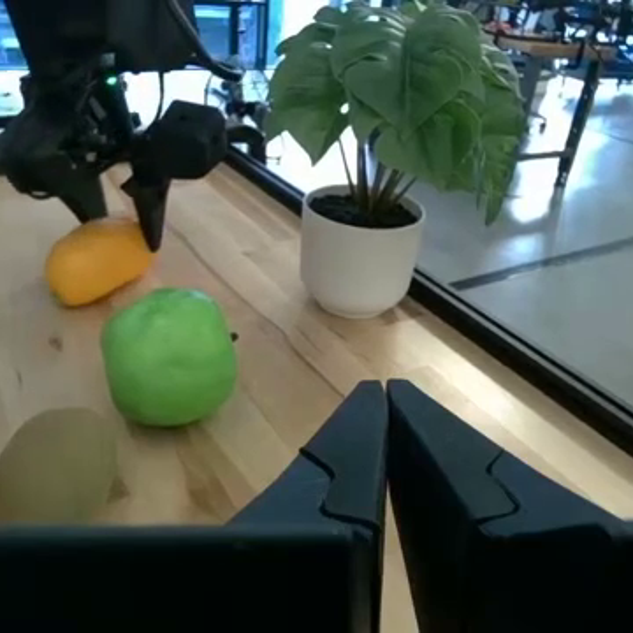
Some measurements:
With the potted plant as the goal, is the required motion of the green ball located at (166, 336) to the left or to the right in the image?
1) left
2) right
Answer:
2)
Would moving the gripper ahead by 0.4 meters carry its fingertips past the potted plant?
1) No
2) Yes
Answer:
2)
From the camera's view, to reach the potted plant, which way must the small orange-yellow fruit located at (101, 255) travel horizontally?
1) left
2) right
Answer:
2)
Looking at this image, if the gripper moves 0.7 meters forward, will the fingertips stop short of the small orange-yellow fruit located at (101, 255)?
1) No
2) Yes
Answer:
1)
Quick check: if the gripper pushes 0.4 meters straight ahead, do the fingertips go beyond the green ball?
1) Yes
2) No
Answer:
1)
with the small orange-yellow fruit located at (101, 255) as reference, is the potted plant up or down in the image
1) up
2) down
Answer:
1)
